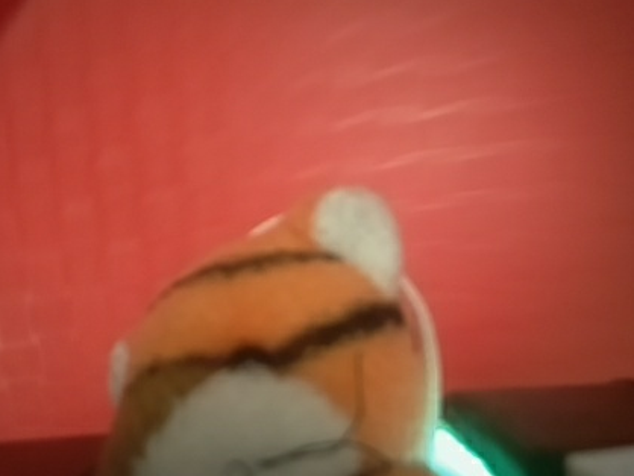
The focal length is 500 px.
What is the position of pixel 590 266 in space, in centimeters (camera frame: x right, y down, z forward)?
(5.3, 0.5, 9.6)

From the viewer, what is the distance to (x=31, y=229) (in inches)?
3.74

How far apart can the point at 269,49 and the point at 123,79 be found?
2.8cm

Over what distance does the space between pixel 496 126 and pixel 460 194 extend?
0.048ft

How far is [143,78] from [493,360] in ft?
0.282

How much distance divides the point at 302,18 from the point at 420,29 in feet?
0.074

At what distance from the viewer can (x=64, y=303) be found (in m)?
0.094

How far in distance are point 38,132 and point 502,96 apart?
89 millimetres

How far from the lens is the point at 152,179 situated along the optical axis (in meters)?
0.096

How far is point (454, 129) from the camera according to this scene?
9.7cm

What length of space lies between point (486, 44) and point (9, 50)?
92mm

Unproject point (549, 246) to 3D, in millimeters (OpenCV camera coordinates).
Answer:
(45, 1, 96)

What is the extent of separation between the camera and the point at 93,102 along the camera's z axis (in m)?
0.096

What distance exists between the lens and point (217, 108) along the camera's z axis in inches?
3.80

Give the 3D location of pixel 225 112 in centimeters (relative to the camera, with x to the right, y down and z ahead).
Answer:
(-1.7, -2.4, 9.6)

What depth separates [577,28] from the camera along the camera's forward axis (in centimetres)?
9.9

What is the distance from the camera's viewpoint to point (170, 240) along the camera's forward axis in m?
0.095

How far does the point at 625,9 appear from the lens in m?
0.100
